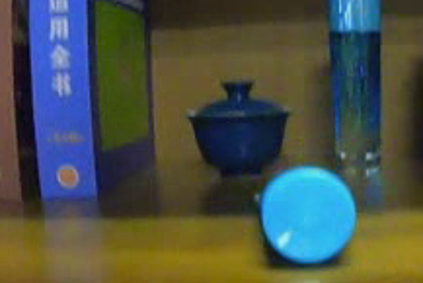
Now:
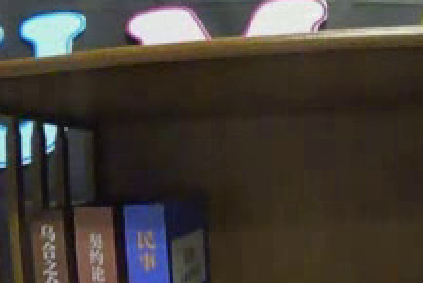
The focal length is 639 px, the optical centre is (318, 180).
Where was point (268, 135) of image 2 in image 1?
out of view
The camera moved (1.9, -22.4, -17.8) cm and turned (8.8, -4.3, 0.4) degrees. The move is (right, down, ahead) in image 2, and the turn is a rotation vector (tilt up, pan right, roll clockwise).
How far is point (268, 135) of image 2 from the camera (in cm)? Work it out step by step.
In image 1: out of view, so can't triangulate
Depth by eye ≈ 70.6 cm
